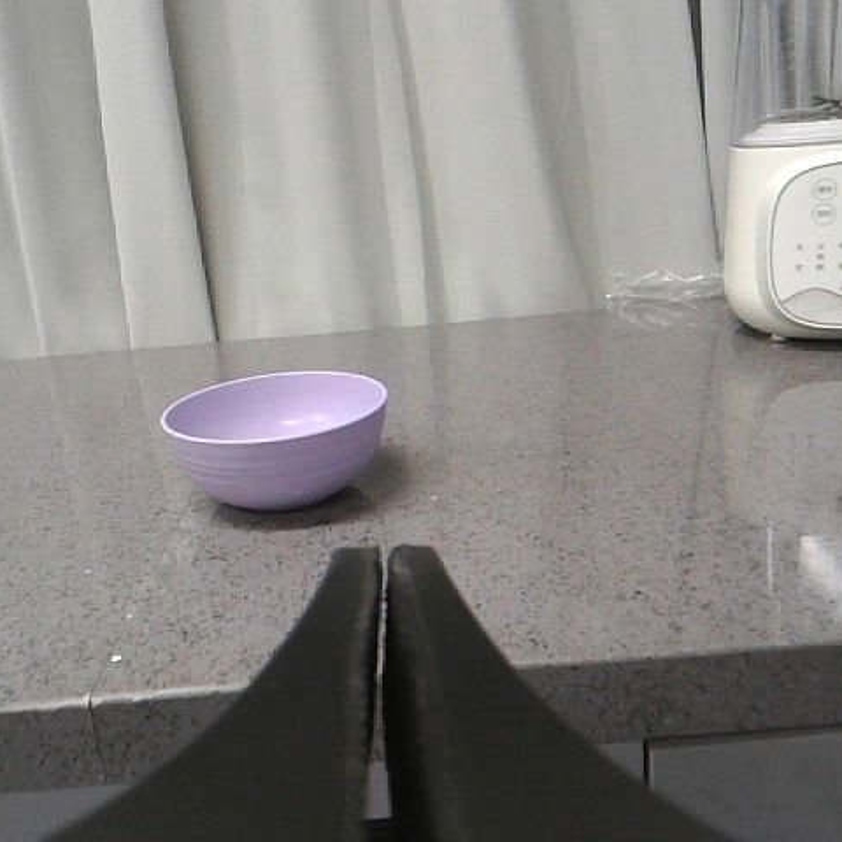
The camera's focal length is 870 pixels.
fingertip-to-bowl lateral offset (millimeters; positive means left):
55
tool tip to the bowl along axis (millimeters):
310
